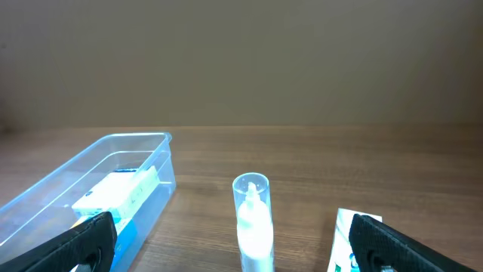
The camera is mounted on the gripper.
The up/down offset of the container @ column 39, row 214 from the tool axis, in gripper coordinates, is 0.147 m down.
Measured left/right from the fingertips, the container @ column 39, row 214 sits 0.253 m to the left.
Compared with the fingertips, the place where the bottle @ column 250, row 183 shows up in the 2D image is higher.
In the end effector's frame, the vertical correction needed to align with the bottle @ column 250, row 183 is 0.044 m down.
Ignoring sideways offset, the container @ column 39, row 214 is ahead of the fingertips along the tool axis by 0.162 m.
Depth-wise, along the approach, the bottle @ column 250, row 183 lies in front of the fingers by 0.088 m.
